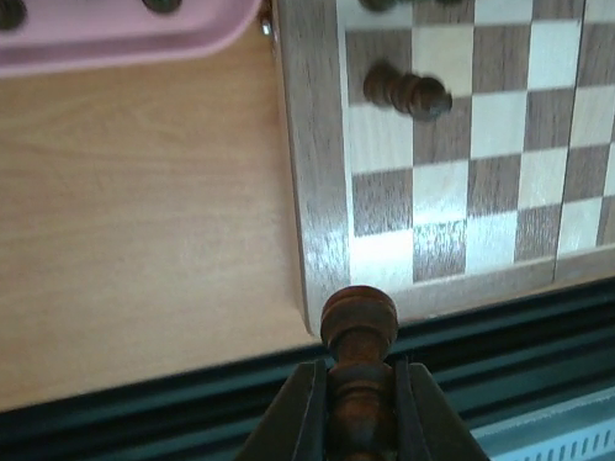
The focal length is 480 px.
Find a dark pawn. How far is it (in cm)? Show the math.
Location: (419, 97)
Opposite edges: (402, 111), (414, 75)
Size in pixels = √((414 − 402)² + (111 − 75)²) = 38 px
Real size ≈ 1.3 cm
Depth = focal length × real size ÷ size in pixels = 480 × 1.3 ÷ 38 = 16.4 cm
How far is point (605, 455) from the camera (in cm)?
40.4
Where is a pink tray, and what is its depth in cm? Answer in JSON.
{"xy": [72, 31], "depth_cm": 18.4}
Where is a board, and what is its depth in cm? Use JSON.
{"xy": [504, 197], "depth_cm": 24.8}
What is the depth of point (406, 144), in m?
0.22
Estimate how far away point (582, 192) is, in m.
0.26
